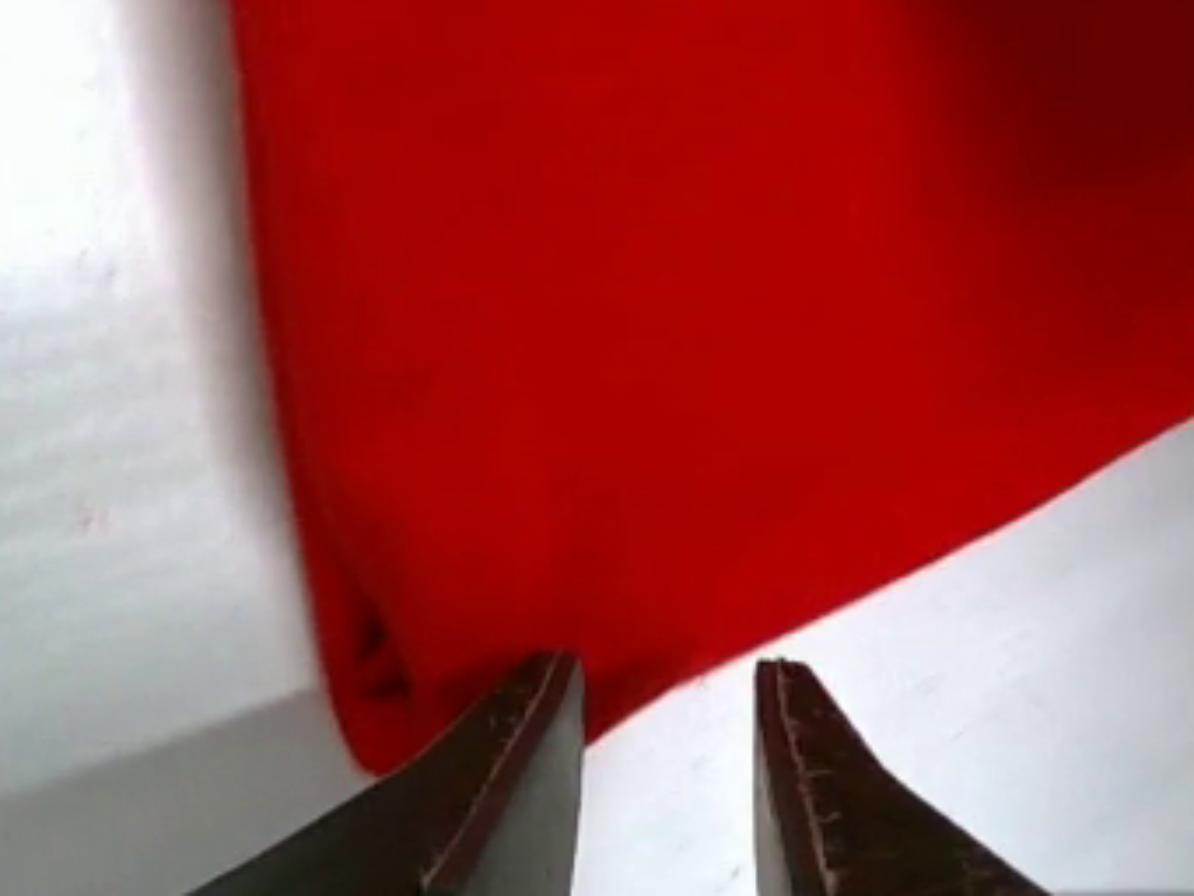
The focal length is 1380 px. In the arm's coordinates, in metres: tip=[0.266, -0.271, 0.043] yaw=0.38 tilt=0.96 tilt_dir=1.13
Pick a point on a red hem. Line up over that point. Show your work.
Red hem: at (642, 677)
Going straight down, the gripper lands at: (516, 631)
Gap right in the picture ≈ 0.022 m
Gap up in the picture ≈ -0.013 m
Picture right, in the arm's axes = (cos(yaw), sin(yaw)) = (cos(0.38), sin(0.38)) = (0.929, 0.371)
Picture up, in the arm's axes = (-sin(yaw), cos(yaw)) = (-0.371, 0.929)
Move = gap right × picture right + gap up × picture up = 0.022 × (0.929, 0.371) + (-0.013) × (-0.371, 0.929) = (0.025, -0.004) m
New position = tip + move = (0.266, -0.271) + (0.025, -0.004) = (0.291, -0.275) m
Length of the move = √(0.025² + (-0.004)²) = 0.025 m
Lined up before the move (within 0.02 m)? 0.025 ≥ 0.02, so no
